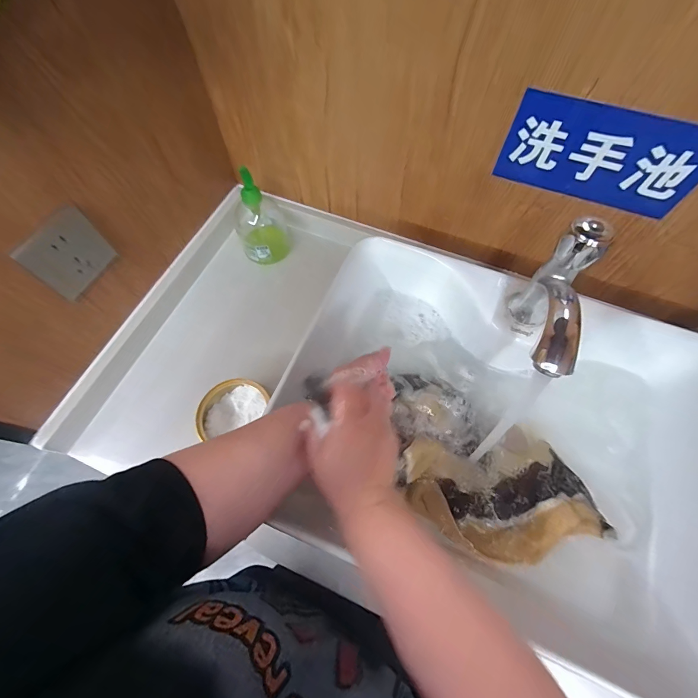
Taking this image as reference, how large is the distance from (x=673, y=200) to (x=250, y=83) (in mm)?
533

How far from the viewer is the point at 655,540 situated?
1.203ft

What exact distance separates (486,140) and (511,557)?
473 mm

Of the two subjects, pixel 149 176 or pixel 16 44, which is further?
pixel 149 176

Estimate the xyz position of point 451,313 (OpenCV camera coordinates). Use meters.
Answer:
(0.143, -0.049, 0.474)

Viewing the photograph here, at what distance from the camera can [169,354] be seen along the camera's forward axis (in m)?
0.541

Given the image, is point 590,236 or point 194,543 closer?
point 194,543

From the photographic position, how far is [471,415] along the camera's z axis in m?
0.433

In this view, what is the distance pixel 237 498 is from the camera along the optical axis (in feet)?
0.895

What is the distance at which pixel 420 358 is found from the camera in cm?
46.5

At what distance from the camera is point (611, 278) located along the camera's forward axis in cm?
48.5

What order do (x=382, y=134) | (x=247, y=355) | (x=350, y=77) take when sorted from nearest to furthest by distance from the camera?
(x=350, y=77)
(x=382, y=134)
(x=247, y=355)

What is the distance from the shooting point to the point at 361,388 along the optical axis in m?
0.304

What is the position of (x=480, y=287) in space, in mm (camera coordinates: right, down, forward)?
(165, -78, 425)

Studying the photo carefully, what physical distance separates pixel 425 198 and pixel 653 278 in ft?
1.088

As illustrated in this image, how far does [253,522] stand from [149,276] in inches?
16.34

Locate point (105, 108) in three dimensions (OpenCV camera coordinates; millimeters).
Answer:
(-283, -279, 394)

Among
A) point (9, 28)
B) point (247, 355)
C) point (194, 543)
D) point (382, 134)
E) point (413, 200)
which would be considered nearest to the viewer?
point (194, 543)

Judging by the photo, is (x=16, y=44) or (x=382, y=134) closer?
(x=16, y=44)

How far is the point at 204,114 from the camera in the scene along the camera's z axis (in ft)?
1.699

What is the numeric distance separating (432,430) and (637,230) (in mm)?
352

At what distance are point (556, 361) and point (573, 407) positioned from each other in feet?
0.748

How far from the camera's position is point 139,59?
1.349 ft
